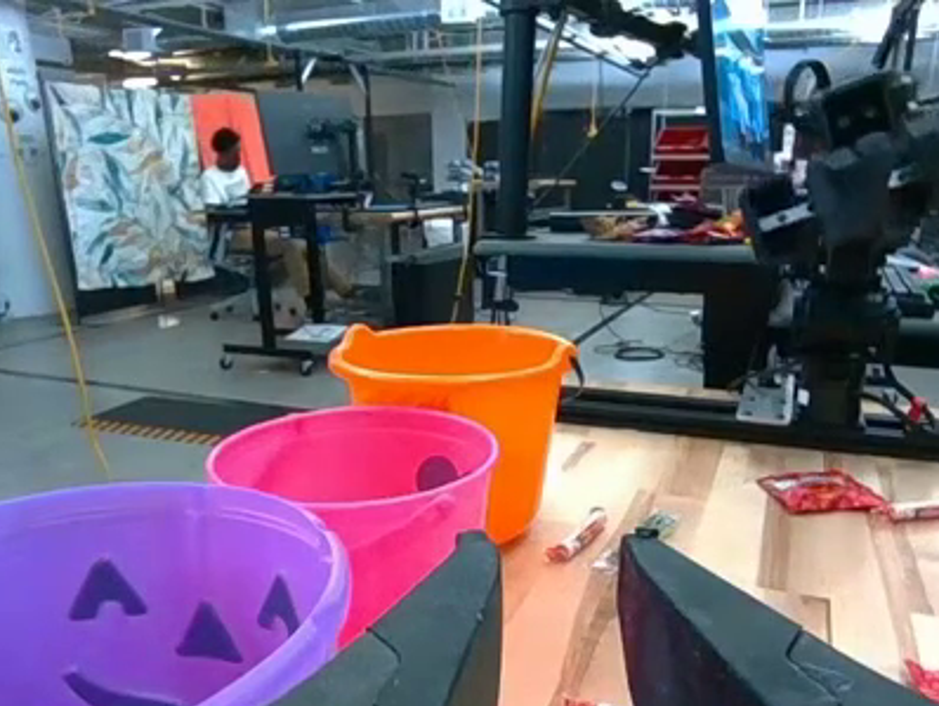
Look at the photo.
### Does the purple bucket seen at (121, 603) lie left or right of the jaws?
left

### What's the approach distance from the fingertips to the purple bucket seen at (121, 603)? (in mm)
161

